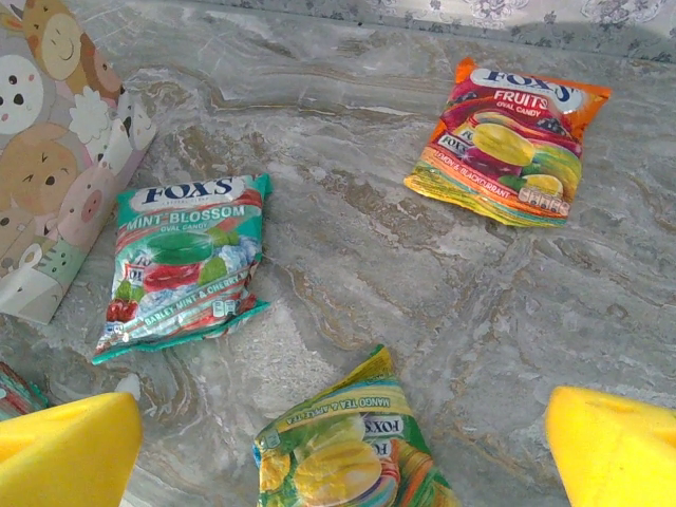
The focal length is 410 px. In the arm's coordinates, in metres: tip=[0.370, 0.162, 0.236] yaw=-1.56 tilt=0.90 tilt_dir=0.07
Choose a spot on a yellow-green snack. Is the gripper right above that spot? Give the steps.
Yellow-green snack: pixel (344, 449)
Going straight down, the gripper lands at: (367, 438)
Error right in the image: about -0.013 m
Error up in the image: about -0.006 m
Image right, in the arm's axes = (cos(yaw), sin(yaw)) = (cos(-1.56), sin(-1.56)) = (0.011, -1.000)
Image up, in the arm's axes = (-sin(yaw), cos(yaw)) = (1.000, 0.011)
Move = error right * image right + error up * image up = -0.013 * (0.011, -1.000) + (-0.006) * (1.000, 0.011) = (-0.006, 0.013) m
New position = tip + move = (0.370, 0.162) + (-0.006, 0.013) = (0.364, 0.175) m
Length of the move = sqrt((-0.006)^2 + 0.013^2) = 0.014 m
Lined up (within 0.02 m)? 0.014 < 0.02, so yes
